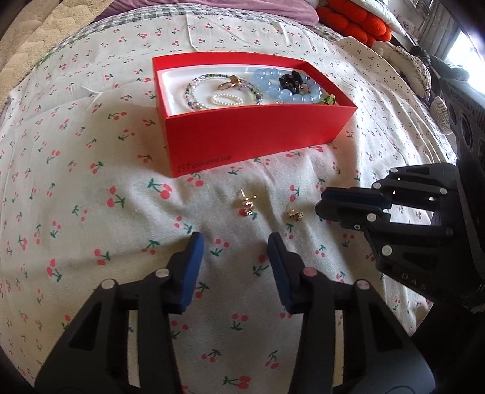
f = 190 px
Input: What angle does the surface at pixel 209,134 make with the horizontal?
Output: 84°
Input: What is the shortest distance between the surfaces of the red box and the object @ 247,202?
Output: 2.3 cm
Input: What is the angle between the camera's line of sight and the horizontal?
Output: 63°
